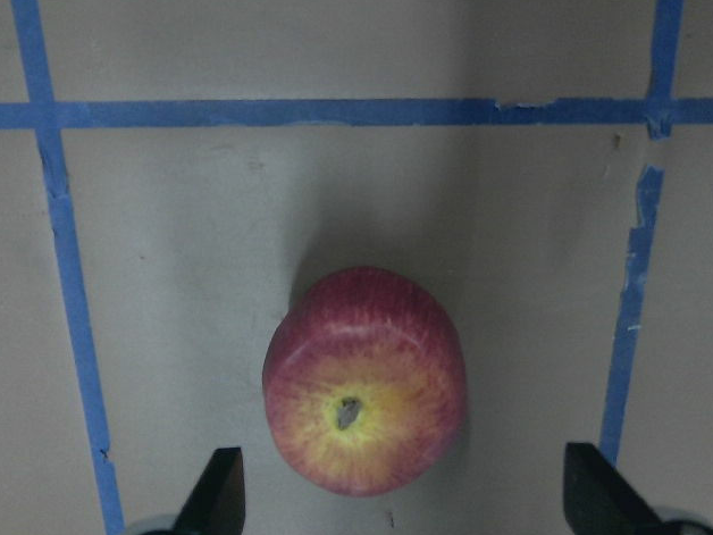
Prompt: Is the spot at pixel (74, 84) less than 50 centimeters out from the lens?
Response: yes

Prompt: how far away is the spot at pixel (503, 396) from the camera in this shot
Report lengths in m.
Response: roughly 0.237 meters

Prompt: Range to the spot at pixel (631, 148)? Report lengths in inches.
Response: roughly 8.0 inches

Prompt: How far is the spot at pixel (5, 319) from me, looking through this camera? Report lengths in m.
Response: roughly 0.226 meters

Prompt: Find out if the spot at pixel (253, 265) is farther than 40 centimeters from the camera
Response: no

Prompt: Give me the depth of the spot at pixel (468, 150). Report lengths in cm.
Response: roughly 20.3 centimeters

